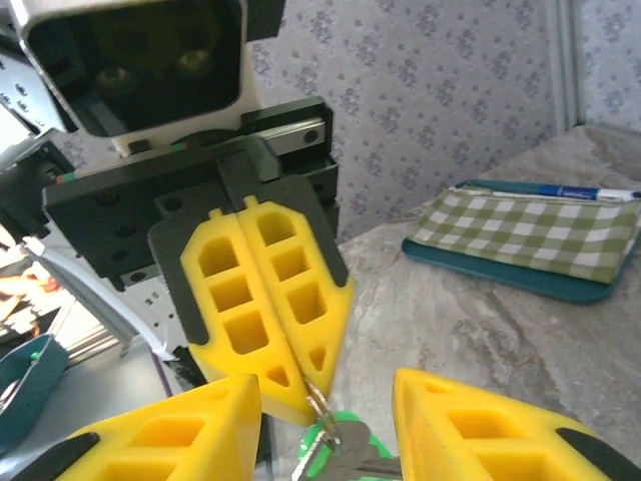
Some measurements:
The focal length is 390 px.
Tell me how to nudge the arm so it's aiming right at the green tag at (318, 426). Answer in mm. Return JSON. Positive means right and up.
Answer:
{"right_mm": -2, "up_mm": -25}
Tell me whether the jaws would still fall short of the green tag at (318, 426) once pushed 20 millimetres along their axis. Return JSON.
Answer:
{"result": false}
